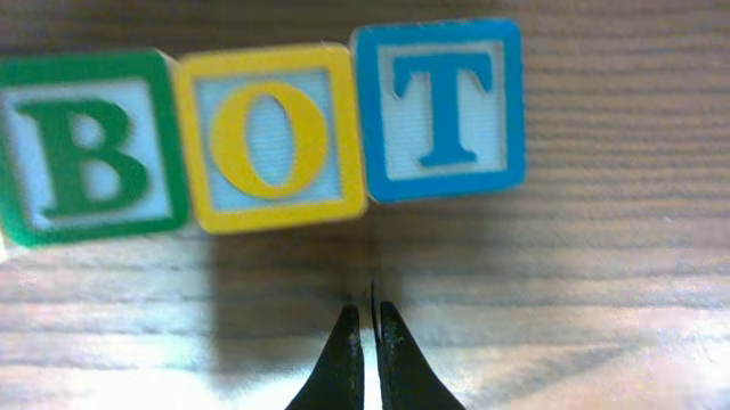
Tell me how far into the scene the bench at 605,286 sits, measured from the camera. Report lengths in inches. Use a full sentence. The bench at 605,286 has a depth from the camera of 4.3in.
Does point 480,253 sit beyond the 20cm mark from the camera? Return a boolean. false
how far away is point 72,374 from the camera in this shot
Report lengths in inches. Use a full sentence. The z-distance from the camera to point 72,374 is 3.7in.
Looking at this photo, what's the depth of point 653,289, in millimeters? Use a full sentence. From the viewpoint of this photo, point 653,289 is 112mm away.
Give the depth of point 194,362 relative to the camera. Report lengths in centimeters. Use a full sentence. From the viewpoint of this photo, point 194,362 is 9.8cm away.
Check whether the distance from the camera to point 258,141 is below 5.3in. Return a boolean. true
